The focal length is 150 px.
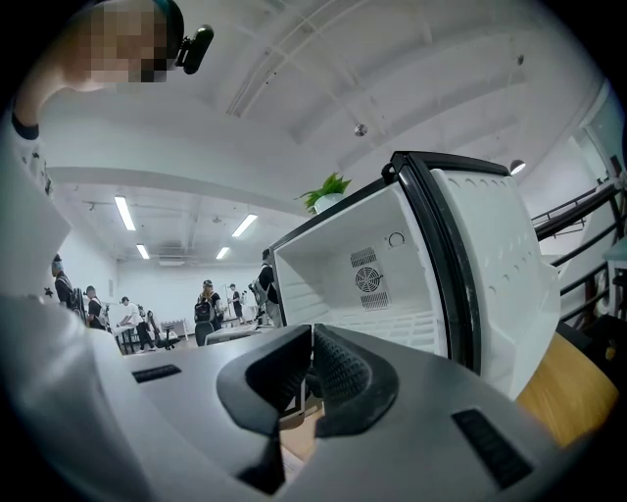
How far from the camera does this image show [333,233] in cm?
37.4

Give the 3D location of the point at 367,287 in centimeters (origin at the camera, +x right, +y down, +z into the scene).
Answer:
(17.1, 11.8, 44.7)

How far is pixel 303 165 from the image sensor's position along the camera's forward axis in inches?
87.66

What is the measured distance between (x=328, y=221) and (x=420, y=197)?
185mm

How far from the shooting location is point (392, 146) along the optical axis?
8.594ft

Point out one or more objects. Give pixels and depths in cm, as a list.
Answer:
- fridge (392, 256): 40.4 cm

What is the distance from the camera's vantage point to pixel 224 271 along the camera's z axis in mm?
4701

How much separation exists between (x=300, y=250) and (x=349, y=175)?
11.131ft

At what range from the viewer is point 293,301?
429 mm

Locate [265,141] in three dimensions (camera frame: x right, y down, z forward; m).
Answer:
(-0.673, -1.532, 1.750)

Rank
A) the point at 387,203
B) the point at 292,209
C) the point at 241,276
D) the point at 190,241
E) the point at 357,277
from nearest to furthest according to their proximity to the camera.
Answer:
the point at 387,203 < the point at 357,277 < the point at 292,209 < the point at 190,241 < the point at 241,276

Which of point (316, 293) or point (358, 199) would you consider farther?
point (316, 293)

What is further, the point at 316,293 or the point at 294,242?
the point at 316,293

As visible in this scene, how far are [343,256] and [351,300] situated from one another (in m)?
0.155

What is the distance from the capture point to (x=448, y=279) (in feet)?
0.470

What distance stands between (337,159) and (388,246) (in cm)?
308.9

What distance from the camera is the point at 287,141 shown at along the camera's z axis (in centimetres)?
211.6

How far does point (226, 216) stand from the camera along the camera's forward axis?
3.150 m
